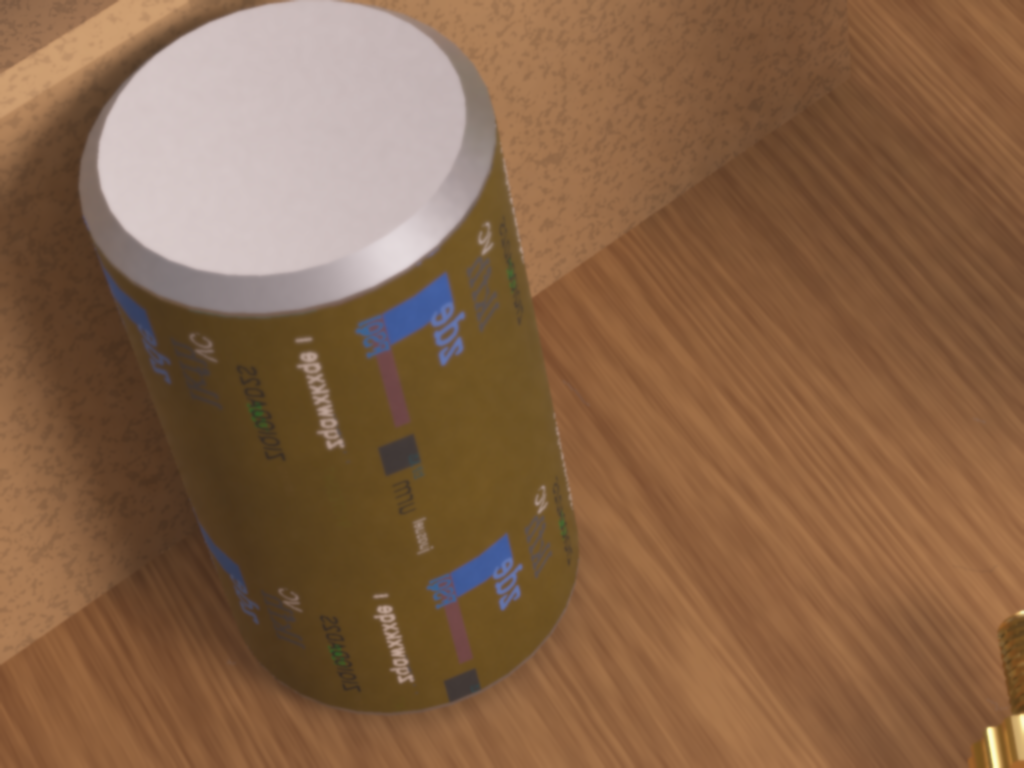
* **depth at the surface at x=483, y=346 (meters):** 0.455
* **the can at x=341, y=347 distance from the surface at x=117, y=329 (meters):** 0.082
* **closer to viewer the surface at x=115, y=662 vs the can at x=341, y=347:** can at x=341, y=347
